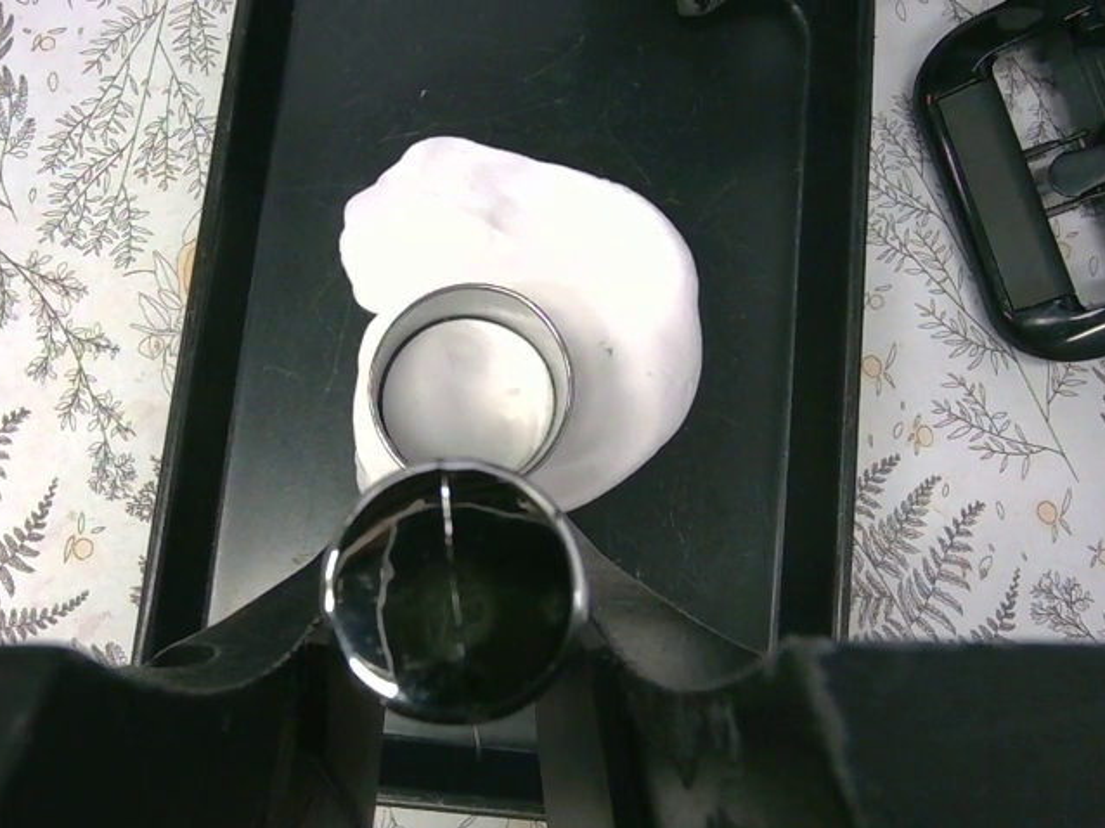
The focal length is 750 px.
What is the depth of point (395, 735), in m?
0.27
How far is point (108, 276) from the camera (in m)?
0.28
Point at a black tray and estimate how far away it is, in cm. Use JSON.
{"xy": [704, 108], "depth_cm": 30.4}
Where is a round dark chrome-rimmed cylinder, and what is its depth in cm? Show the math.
Pixel: (454, 588)
Edges: (376, 692), (534, 488)
Span in the image = √((534 − 376)² + (692 − 488)²) = 258 px
Real span ≈ 2.8 cm
Depth = focal length × real span ÷ span in the image = 750 × 2.8 ÷ 258 = 8.1 cm
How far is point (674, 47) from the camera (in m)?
0.31
